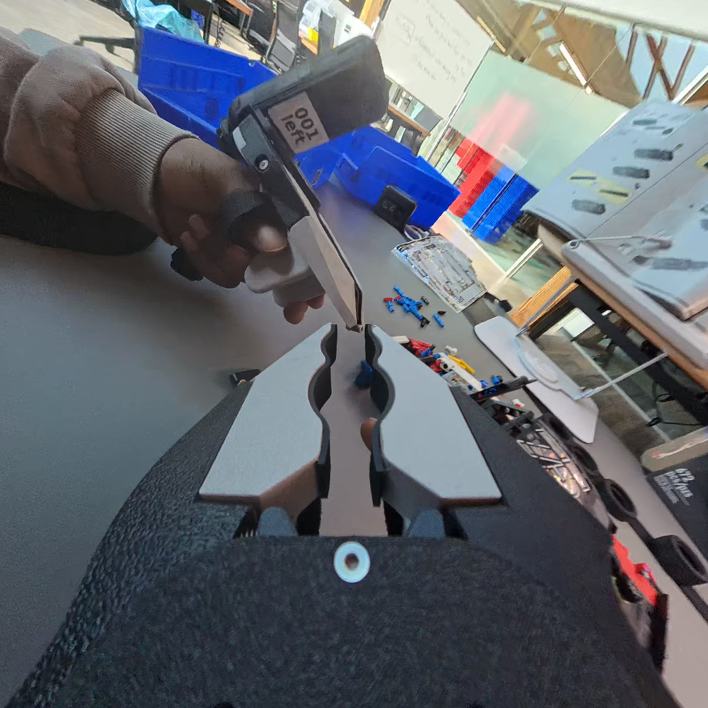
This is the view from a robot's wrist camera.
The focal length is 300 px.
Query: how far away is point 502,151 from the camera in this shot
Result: roughly 412.0 cm
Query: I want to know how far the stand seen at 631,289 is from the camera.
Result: roughly 35.0 cm
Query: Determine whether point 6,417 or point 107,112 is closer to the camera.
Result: point 6,417
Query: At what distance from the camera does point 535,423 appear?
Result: roughly 23.5 cm
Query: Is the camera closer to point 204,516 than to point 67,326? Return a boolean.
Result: true
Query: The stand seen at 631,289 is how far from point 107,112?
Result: roughly 51.4 cm
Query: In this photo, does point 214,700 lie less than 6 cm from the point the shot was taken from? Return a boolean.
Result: true
